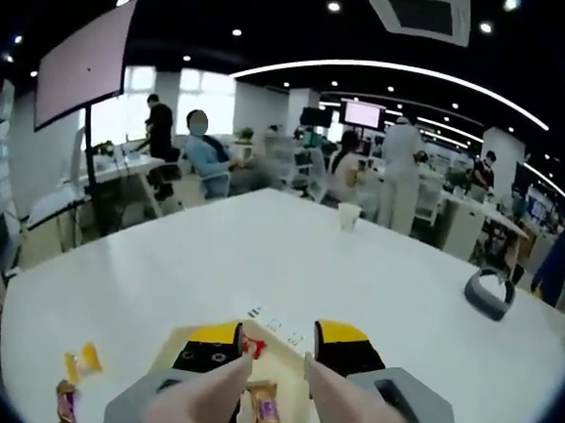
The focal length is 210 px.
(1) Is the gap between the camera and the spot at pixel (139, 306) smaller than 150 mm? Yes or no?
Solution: No.
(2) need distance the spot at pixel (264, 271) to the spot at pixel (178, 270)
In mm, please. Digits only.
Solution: 158
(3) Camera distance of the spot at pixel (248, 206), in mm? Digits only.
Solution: 579
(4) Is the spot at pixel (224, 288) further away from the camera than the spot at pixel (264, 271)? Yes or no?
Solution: No.
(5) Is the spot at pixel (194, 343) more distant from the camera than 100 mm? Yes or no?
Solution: No.
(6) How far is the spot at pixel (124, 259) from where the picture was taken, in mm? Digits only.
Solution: 327
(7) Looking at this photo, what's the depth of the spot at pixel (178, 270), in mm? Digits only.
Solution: 328
